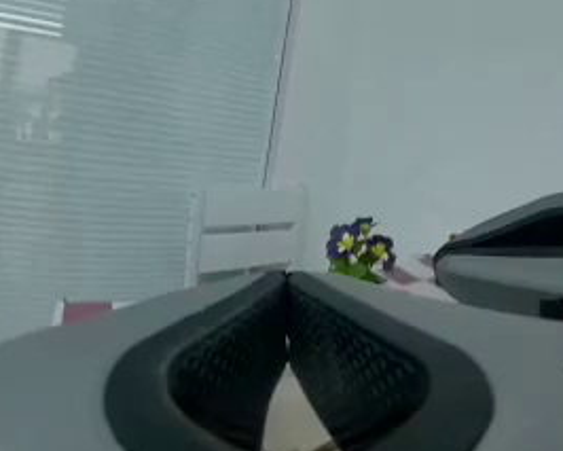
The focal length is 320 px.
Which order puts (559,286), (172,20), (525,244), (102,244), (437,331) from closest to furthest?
(437,331) < (559,286) < (525,244) < (172,20) < (102,244)

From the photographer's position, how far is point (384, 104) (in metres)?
0.86

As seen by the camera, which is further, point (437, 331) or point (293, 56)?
point (293, 56)

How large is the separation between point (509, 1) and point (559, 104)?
27.1 cm

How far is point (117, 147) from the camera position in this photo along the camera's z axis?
72.3cm

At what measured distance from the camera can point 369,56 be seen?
873 millimetres

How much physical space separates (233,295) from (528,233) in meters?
0.17

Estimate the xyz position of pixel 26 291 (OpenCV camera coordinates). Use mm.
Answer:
(-650, 212, 736)

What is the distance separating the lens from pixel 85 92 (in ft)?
2.09

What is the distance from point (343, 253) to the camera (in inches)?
17.53

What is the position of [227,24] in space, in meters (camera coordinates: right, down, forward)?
(-0.151, -0.529, 0.728)

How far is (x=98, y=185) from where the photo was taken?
0.73 metres

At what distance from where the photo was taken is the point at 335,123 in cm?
98.6

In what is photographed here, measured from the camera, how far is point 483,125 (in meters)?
0.63

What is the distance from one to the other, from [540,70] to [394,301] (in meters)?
0.72

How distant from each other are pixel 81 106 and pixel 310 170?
2.214ft

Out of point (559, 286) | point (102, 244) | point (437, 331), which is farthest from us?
point (102, 244)

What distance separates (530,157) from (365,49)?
1.969 ft

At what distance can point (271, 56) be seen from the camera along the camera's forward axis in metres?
0.83

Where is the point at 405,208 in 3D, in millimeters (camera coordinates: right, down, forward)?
(335, -35, 847)

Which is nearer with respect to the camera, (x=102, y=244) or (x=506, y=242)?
(x=506, y=242)

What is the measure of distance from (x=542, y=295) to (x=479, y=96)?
68.6 cm
